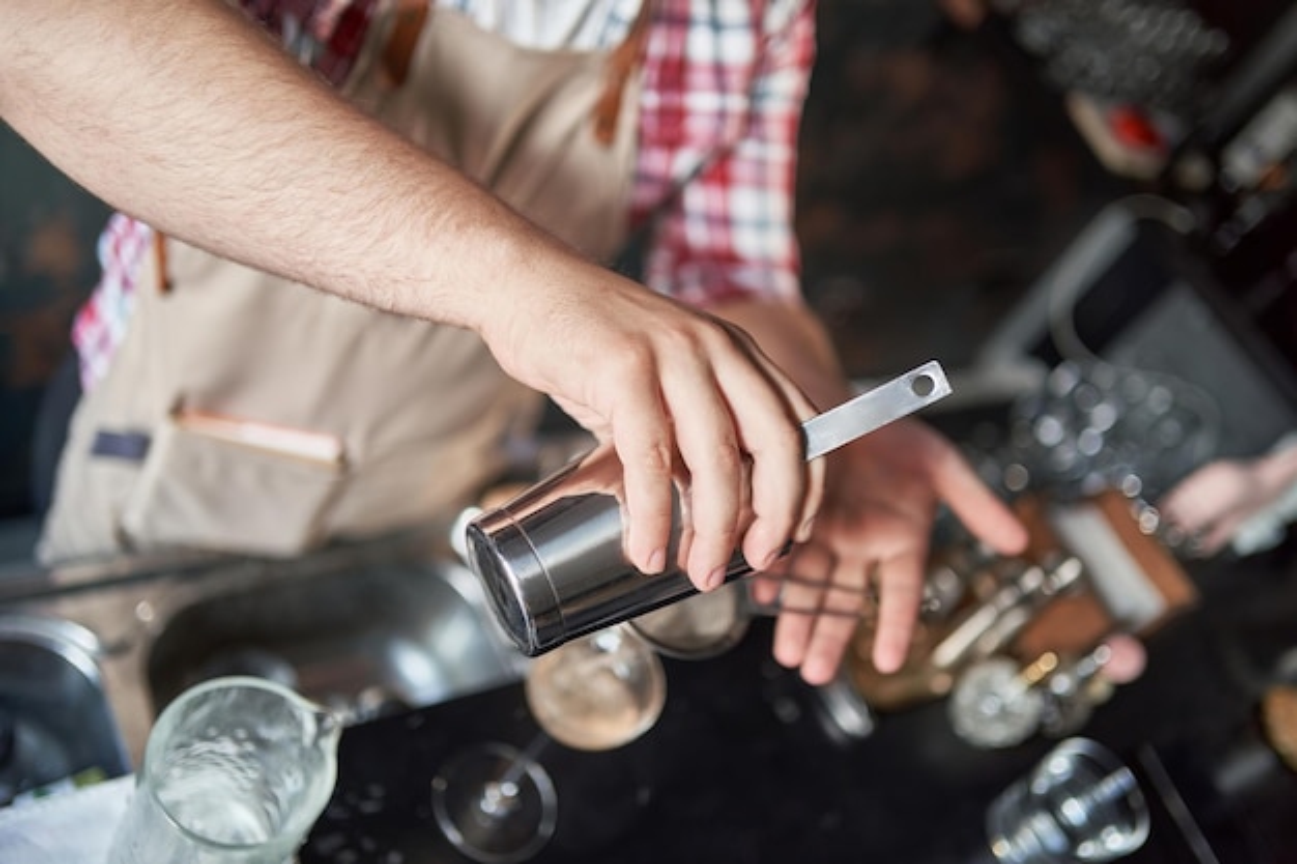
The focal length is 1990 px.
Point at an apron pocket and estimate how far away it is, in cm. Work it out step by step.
Pixel: (226, 496)
Edge pixels: (131, 492), (328, 500)
Span in the image = √((328 − 131)² + (500 − 492)²) = 197 px
True span ≈ 17.4 cm
Distance from the camera = focal length × true span / span in the image = 1990 × 17.4 / 197 = 175.8 cm
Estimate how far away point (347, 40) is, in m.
1.53
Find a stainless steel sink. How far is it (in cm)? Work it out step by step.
Pixel: (342, 641)
Edge pixels: (152, 645), (496, 637)
Span in the image = √((496 − 152)² + (645 − 637)²) = 344 px
True span ≈ 31.2 cm
Distance from the camera = focal length × true span / span in the image = 1990 × 31.2 / 344 = 180.5 cm
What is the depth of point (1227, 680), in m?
1.97
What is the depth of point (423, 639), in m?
1.83
